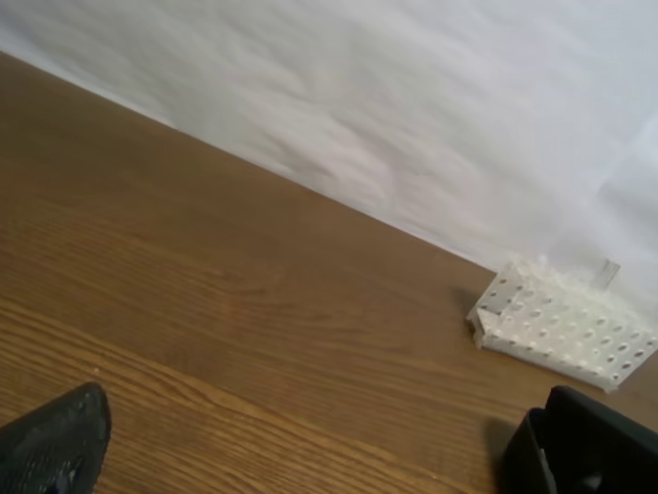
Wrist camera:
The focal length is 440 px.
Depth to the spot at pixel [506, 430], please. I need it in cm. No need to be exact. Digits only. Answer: 38
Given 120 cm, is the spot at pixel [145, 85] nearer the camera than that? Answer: Yes.
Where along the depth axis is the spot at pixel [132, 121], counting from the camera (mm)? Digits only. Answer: 582
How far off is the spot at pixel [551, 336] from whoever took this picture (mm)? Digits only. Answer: 472
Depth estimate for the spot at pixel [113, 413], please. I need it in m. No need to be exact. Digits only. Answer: 0.26
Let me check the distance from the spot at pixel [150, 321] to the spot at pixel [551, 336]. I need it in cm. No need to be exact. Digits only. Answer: 40
